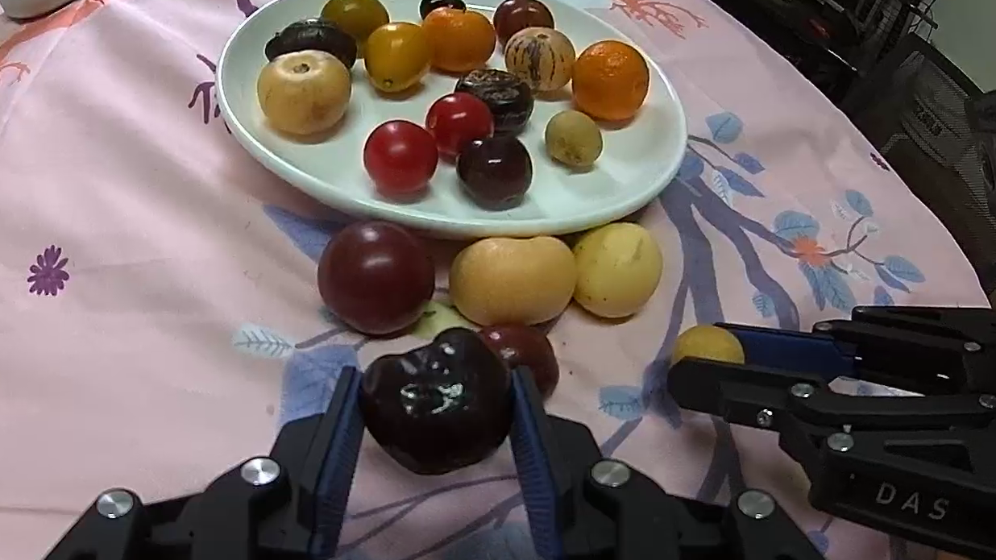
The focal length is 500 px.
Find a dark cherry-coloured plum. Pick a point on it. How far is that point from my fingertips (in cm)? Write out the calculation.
Where the fingertips would meet: at (432, 381), depth ≈ 13.1 cm
Dark cherry-coloured plum: at (437, 408), depth ≈ 10.5 cm
Ahead = object depth − fingertip depth = 10.5 − 13.1 = -2.6 cm
Right of the fingertips ≈ 0.1 cm
Down from the fingertips ≈ -0.1 cm
Distance = √(ahead² + right² + down²) = √((-2.6)² + 0.1² + (-0.1)²) = 2.6 cm
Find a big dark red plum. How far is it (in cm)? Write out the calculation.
Position in the image: (376, 275)
Edge pixels: (321, 257), (430, 299)
Apparent size = √((430 − 321)² + (299 − 257)²) = 117 px
True size ≈ 4.0 cm
Distance from the camera = focal length × true size ÷ apparent size = 500 × 4.0 ÷ 117 = 17.1 cm
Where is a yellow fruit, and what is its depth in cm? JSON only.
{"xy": [616, 270], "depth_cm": 17.5}
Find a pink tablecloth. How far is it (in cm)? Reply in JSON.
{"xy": [30, 192], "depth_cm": 20.4}
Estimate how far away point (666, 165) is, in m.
0.215
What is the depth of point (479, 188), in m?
0.207
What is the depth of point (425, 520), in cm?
13.9
